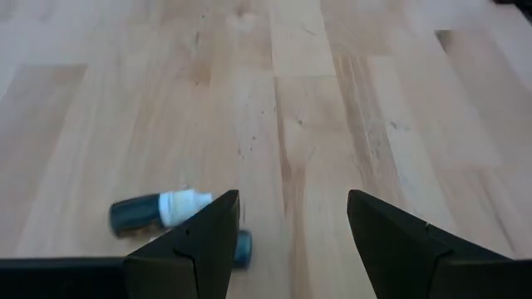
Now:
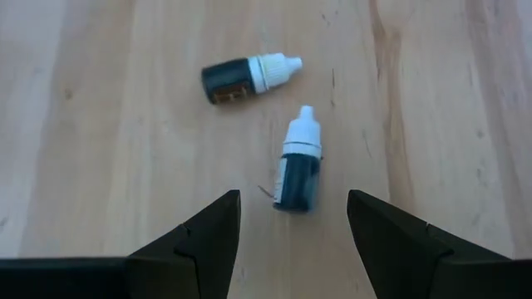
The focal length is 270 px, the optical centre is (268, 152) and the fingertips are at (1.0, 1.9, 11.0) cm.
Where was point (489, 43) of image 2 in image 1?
[374, 181]
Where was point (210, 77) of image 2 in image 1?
[118, 214]
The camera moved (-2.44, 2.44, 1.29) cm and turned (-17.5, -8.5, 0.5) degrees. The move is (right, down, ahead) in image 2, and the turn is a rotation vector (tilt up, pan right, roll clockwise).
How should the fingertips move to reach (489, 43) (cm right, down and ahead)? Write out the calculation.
In image 1: (374, 181)
Lens distortion: small
Without the rotation = (374, 181) rotated by (17.5, 8.5, -0.5) degrees = (426, 95)
Parallax in x = 426 - 489 = -63 px
Pixels from centre = 426 - 268 = 158 px
Depth = (focal length * move right - pixels from centre * move ahead) / parallax = (270 * (-2.44) - 158 * 1.29) / (-63) = (-658.8 - 203.82) / (-63) = -862.62 / (-63) = 13.7 cm
Right of the camera ~ 11.4 cm
Down from the camera ~ -5.6 cm
Offset = (right, down, depth) - fingertips = (11.4, -5.6, 13.7) - (1.0, 1.9, 11.0) = (10.4, -7.5, 2.7) cm
Would closing now pinch that exact spot? no
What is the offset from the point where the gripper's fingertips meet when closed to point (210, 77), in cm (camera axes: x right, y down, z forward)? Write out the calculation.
In image 1: (118, 214)
Lens distortion: small
Without the rotation = (118, 214) rotated by (17.5, 8.5, -0.5) degrees = (170, 130)
Parallax in y = 130 - 77 = 53 px
Pixels from centre = 130 - 152 = -22 px
Depth = (focal length * move down - pixels from centre * move ahead) / parallax = (270 * 2.44 - (-22) * 1.29) / 53 = (658.8 - (-28.38)) / 53 = 687.18 / 53 = 13.0 cm
Right of the camera = (x - centre x) * depth / focal length = (210 - 268) * 13.0 / 270 = -2.8 cm
Down from the camera = (y - centre y) * depth / focal length = (77 - 152) * 13.0 / 270 = -3.6 cm
Offset = (right, down, depth) - fingertips = (-2.8, -3.6, 13.0) - (1.0, 1.9, 11.0) = (-3.8, -5.5, 2.0) cm
Would closing now pinch that exact spot? no
